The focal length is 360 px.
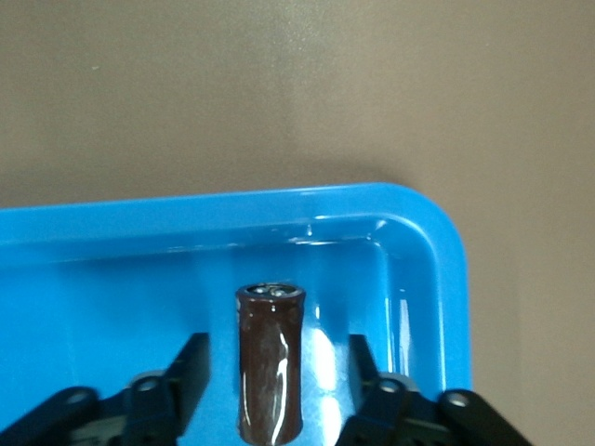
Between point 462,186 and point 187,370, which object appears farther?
point 462,186

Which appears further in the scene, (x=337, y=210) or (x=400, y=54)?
(x=400, y=54)

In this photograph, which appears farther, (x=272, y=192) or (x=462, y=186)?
(x=462, y=186)

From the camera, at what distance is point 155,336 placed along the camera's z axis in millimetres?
164

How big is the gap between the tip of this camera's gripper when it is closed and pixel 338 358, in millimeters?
30

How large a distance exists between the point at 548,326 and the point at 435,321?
8.0cm

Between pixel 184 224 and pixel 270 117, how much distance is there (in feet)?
0.21

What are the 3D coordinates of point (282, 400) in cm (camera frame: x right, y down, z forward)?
(-0.7, 6.9, 14.4)

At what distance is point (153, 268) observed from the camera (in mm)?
162

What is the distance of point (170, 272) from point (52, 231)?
4.9cm

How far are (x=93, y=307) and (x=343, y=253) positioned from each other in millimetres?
116

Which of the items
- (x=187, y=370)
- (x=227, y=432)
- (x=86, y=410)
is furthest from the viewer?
(x=227, y=432)

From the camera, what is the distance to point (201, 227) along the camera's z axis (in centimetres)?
13.4

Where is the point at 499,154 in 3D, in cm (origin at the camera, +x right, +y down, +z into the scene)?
(9.7, -3.5, 17.4)

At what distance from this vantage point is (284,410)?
5.68 inches

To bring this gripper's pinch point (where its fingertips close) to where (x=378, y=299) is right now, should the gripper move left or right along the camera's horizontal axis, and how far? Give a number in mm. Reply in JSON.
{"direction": "right", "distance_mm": 48}

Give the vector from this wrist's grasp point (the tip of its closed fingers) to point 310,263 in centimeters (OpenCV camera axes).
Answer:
(1.5, -4.5, 0.3)

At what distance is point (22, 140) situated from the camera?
15.8 centimetres

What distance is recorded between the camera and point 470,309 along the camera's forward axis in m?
0.18

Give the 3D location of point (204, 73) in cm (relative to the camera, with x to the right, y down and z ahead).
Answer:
(-4.3, -6.9, 16.2)

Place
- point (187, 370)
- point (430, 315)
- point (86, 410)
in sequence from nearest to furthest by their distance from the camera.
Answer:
point (86, 410), point (187, 370), point (430, 315)

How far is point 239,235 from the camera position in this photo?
0.15 meters

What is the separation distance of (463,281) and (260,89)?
0.12 m

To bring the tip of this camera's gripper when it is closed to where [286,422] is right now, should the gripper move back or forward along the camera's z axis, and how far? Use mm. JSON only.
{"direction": "back", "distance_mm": 19}

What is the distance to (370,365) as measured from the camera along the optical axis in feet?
0.42

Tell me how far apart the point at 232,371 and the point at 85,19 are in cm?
17.1

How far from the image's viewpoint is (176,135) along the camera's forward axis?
163 mm
